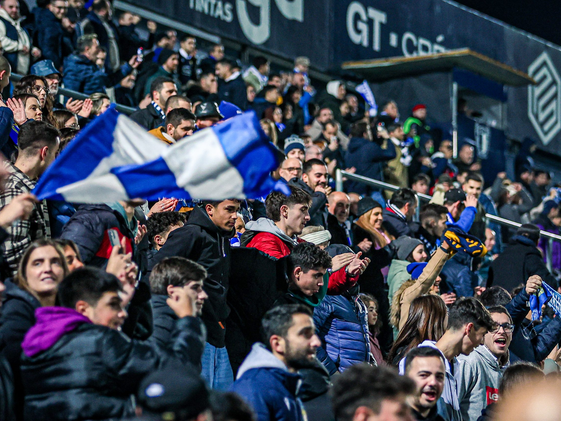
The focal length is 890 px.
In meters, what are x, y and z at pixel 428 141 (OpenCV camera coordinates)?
(2.49, -1.16, 14.95)

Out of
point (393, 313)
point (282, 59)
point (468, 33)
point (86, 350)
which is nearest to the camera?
point (86, 350)

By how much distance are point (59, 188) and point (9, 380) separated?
1018mm

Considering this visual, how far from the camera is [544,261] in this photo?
12459mm

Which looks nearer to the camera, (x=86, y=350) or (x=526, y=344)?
(x=86, y=350)

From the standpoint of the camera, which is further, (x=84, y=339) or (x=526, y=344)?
(x=526, y=344)

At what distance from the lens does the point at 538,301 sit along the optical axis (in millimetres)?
7672

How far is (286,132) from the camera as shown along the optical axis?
12.2m

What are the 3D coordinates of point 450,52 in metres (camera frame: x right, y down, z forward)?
(3.24, -3.01, 16.85)

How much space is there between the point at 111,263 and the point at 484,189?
14.1m

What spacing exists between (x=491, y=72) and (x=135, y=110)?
10.5 meters

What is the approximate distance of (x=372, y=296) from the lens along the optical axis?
7.56m

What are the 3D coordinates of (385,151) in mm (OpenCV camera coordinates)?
(1455, -826, 12334)

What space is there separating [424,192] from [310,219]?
4.25 metres

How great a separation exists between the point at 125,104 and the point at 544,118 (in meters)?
14.4

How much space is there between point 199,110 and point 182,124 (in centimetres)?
114

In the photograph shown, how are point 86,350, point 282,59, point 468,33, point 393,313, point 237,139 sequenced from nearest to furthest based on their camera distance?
1. point 86,350
2. point 237,139
3. point 393,313
4. point 282,59
5. point 468,33

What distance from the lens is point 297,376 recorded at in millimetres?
4507

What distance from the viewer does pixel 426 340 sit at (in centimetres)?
597

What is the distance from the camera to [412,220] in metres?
10.2

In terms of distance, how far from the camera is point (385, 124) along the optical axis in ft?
49.9

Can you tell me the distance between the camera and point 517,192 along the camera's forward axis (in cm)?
1450
